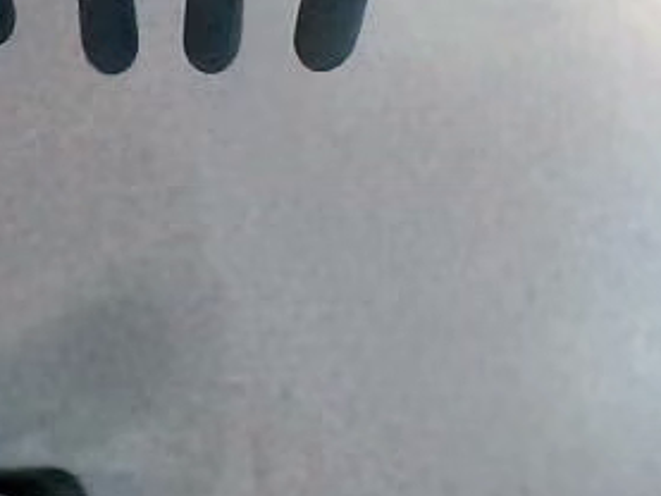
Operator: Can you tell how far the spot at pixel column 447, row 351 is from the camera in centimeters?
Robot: 62.5 cm
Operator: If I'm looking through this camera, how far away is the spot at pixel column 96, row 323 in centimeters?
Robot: 53.8 cm
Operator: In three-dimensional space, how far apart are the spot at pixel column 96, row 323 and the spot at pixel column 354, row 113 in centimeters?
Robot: 27.2 cm
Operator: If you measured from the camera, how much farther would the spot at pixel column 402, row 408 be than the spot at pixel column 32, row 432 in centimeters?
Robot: 9.7 cm
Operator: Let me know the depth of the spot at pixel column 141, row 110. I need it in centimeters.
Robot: 58.3 cm
